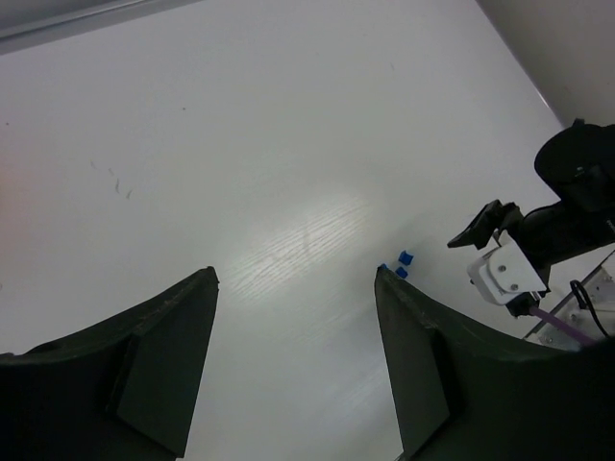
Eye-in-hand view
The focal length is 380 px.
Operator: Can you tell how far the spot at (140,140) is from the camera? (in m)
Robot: 0.490
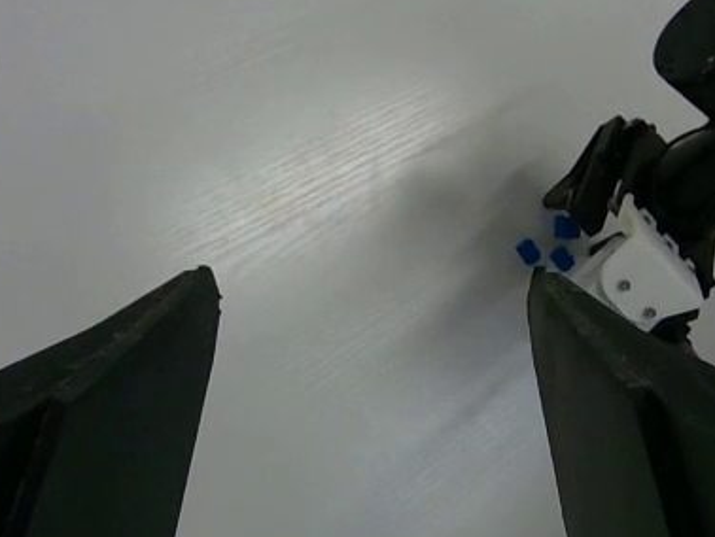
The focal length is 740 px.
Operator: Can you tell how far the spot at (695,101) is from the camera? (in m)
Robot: 0.342
